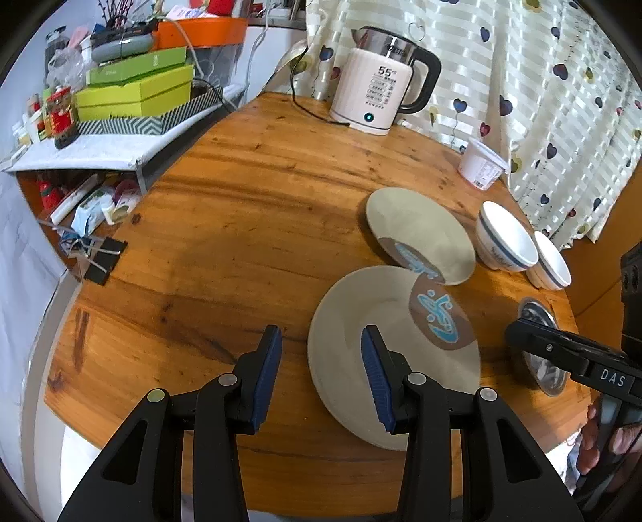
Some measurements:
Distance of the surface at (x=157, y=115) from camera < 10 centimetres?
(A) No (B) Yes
A
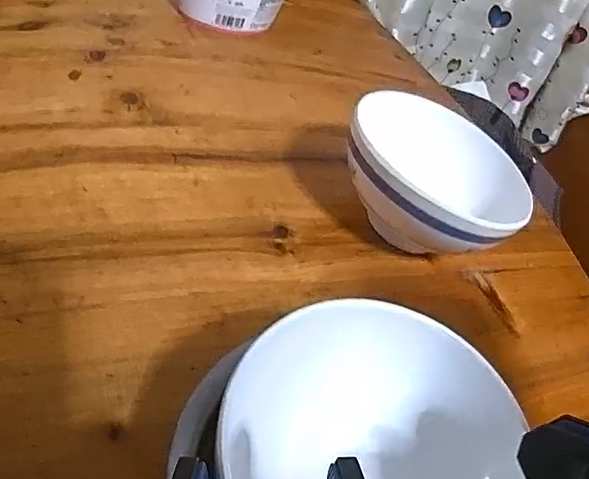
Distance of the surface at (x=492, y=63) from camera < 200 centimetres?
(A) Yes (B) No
A
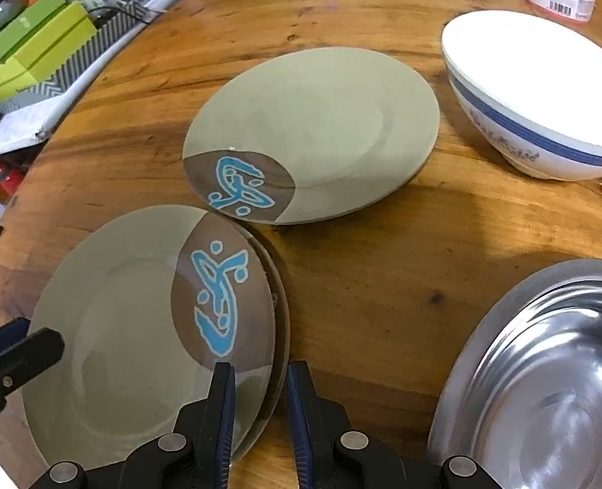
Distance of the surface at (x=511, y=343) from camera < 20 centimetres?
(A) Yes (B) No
A
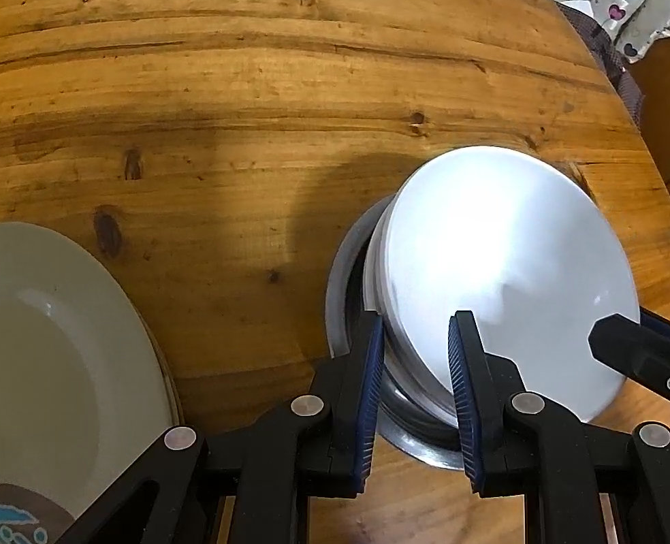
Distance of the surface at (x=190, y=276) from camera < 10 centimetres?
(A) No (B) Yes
A
